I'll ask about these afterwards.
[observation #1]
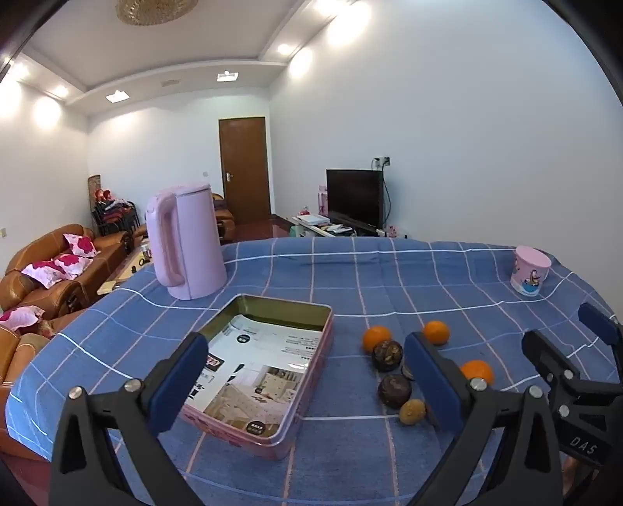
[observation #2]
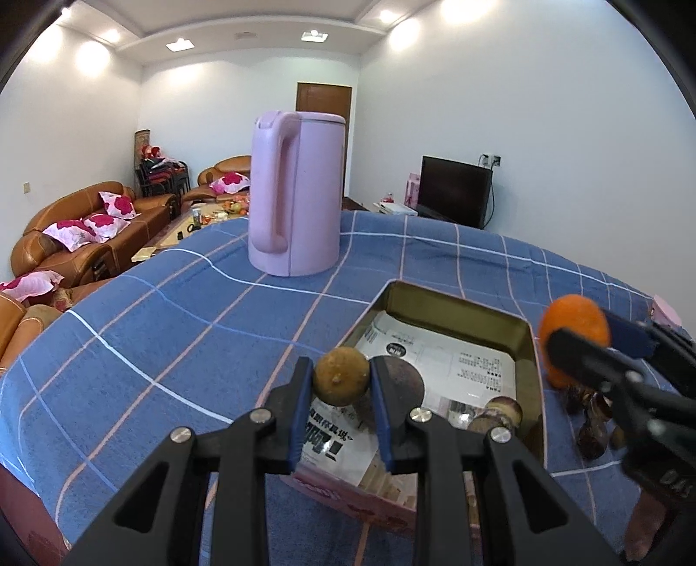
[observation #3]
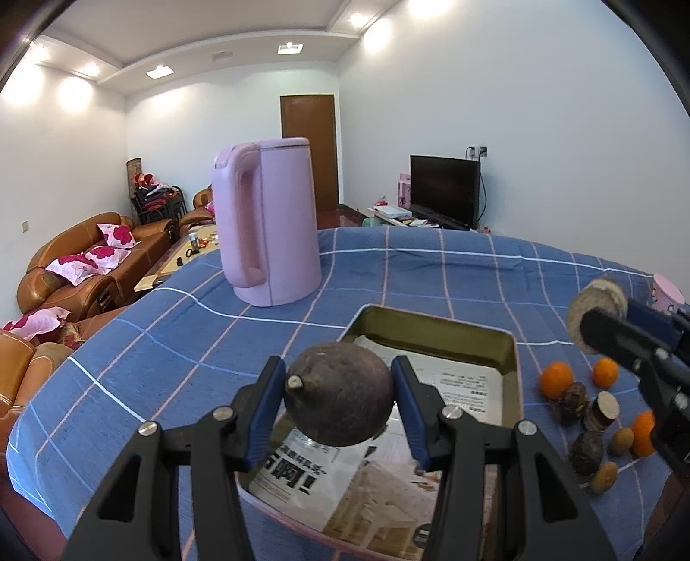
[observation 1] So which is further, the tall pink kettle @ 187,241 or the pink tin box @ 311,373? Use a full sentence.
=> Of the tall pink kettle @ 187,241 and the pink tin box @ 311,373, the one with the larger depth is the tall pink kettle.
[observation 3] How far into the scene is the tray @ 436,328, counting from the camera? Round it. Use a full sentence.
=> The range from the camera to the tray @ 436,328 is 0.24 m.
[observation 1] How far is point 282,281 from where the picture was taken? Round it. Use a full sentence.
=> Seen from the camera, point 282,281 lies at a depth of 0.48 m.
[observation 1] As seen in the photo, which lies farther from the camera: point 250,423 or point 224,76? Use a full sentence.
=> Between point 224,76 and point 250,423, the one that lies farther from the camera is point 224,76.
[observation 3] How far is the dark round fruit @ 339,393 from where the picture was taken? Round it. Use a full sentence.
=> Judging by eye, the dark round fruit @ 339,393 is 0.09 m from the camera.
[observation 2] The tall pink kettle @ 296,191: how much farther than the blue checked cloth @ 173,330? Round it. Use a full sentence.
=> Measured from the camera, the tall pink kettle @ 296,191 sits behind the blue checked cloth @ 173,330 by 0.07 m.
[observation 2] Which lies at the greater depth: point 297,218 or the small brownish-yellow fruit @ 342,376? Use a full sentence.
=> From the camera's viewpoint, the farther of point 297,218 and the small brownish-yellow fruit @ 342,376 is point 297,218.
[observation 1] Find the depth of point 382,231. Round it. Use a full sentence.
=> The depth of point 382,231 is 1.65 m.
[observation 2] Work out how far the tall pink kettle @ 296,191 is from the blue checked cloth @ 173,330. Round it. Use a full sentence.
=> Measured in 3D, the distance from the tall pink kettle @ 296,191 to the blue checked cloth @ 173,330 is 0.21 m.
